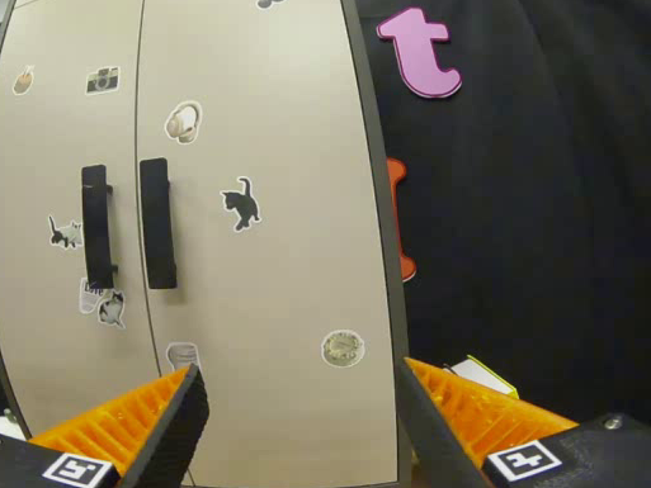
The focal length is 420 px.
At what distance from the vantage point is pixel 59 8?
0.390 m

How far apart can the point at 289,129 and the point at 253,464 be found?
17.26 inches

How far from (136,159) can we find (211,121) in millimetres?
95

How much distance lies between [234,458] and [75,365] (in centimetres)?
22.4

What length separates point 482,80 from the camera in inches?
34.07

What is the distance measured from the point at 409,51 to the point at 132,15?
69.2 cm

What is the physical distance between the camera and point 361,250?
403 mm

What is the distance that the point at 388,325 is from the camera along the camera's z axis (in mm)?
409

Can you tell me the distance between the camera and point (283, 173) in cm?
39.6

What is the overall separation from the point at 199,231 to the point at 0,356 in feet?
1.196

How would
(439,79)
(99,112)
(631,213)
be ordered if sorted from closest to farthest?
(99,112)
(631,213)
(439,79)

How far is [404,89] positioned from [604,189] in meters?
0.557

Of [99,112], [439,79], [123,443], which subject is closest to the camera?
[123,443]

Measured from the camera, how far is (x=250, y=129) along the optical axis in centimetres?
39.3

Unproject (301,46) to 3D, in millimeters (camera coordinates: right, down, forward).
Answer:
(-24, -245, 394)

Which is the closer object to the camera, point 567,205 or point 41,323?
point 41,323

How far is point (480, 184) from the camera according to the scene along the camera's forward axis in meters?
0.863

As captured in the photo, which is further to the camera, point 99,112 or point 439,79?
point 439,79

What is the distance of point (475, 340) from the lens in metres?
0.862

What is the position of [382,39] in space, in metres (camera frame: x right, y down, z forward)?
(0.152, -0.559, 0.869)

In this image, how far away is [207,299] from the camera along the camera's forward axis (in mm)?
397

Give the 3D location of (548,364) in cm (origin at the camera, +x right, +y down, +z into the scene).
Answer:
(54.0, 35.5, 84.4)

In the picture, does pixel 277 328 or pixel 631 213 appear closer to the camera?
pixel 277 328
